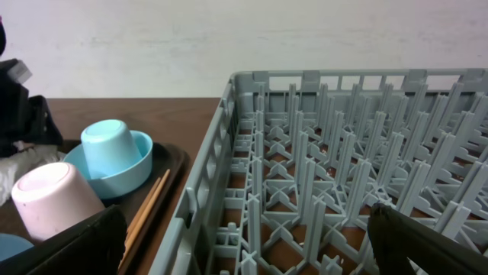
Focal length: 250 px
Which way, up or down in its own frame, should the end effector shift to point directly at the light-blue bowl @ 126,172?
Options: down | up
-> down
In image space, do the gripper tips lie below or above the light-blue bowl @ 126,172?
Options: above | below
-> below
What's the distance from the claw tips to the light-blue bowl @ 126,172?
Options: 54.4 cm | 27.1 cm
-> 27.1 cm
